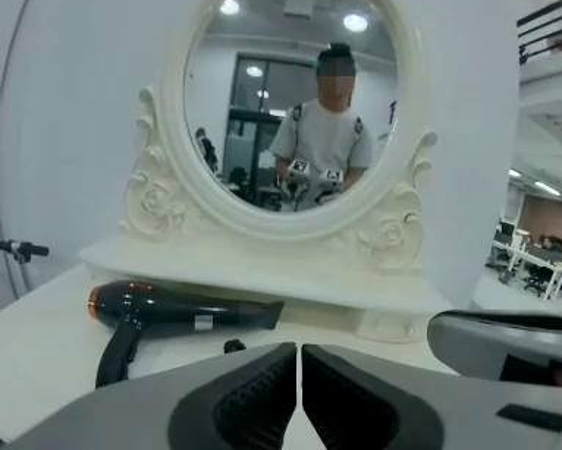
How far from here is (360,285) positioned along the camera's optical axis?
408mm

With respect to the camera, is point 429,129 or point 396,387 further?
point 429,129

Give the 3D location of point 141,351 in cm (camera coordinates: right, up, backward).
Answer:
(-21.4, -18.7, -27.7)

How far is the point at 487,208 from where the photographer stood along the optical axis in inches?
18.29

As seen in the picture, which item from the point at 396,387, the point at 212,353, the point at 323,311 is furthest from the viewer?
the point at 323,311

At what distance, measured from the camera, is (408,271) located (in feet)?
1.490

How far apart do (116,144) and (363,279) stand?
2.008ft

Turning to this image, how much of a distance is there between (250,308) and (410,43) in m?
0.617

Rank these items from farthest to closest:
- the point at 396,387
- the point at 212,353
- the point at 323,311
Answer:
the point at 323,311, the point at 212,353, the point at 396,387

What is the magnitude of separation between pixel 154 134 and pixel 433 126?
58.0cm

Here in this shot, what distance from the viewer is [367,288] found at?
402 millimetres

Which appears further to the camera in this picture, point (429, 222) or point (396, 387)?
point (429, 222)

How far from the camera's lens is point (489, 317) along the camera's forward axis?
0.306 feet

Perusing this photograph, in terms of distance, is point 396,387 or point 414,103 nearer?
point 396,387

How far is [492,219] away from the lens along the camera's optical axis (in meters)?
0.476

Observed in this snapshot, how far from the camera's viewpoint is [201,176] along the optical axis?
1.382 ft

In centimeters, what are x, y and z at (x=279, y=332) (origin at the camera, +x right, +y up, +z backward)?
(-0.4, -19.2, -37.0)

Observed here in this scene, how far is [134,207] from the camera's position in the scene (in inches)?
17.41

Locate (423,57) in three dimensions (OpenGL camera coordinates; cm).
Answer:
(29.8, 36.6, -36.0)

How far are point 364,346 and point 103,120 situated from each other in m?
0.725

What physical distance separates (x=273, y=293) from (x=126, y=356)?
0.234 metres

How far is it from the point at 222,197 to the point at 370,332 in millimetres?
384

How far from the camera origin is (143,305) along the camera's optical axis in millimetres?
288
